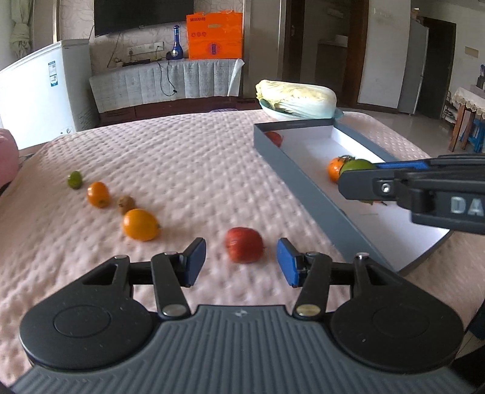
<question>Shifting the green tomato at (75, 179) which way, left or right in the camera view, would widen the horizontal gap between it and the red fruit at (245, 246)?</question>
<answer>left</answer>
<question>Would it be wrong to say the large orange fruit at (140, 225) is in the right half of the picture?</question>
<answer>yes</answer>
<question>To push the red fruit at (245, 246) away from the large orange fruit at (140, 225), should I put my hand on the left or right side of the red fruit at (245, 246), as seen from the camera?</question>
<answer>left</answer>
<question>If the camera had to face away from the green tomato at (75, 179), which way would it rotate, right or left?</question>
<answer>right</answer>
